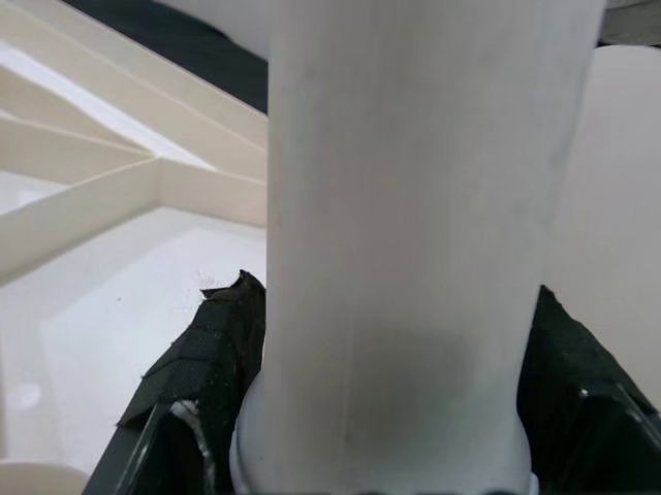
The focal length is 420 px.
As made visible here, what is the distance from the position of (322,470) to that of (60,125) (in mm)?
302

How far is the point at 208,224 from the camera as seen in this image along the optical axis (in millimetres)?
276

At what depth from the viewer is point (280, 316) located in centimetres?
6.0

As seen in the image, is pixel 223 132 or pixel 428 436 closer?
pixel 428 436

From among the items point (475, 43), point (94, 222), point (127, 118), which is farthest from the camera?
point (127, 118)

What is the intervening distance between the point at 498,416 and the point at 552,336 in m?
0.017

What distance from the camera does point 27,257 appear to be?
19.9 cm

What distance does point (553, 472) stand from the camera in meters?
0.062

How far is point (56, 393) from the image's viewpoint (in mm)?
158

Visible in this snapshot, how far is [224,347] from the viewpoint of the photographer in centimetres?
6.9

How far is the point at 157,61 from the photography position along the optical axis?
1.168 feet

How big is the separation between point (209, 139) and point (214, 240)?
0.102m

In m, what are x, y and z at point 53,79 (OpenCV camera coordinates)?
(-0.216, -0.131, 0.321)

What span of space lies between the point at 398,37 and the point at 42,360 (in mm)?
183

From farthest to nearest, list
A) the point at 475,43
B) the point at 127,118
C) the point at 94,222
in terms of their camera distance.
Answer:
the point at 127,118, the point at 94,222, the point at 475,43

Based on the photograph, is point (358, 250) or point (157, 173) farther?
point (157, 173)

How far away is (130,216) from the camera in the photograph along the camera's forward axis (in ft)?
0.832

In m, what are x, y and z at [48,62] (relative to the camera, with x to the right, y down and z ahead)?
(-0.230, -0.151, 0.337)

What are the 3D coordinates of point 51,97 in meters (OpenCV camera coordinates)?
(-0.191, -0.103, 0.283)

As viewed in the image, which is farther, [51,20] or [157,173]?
[51,20]

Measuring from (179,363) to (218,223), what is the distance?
225 mm

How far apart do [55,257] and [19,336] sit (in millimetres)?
53

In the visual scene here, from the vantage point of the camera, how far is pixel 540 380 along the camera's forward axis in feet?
0.219
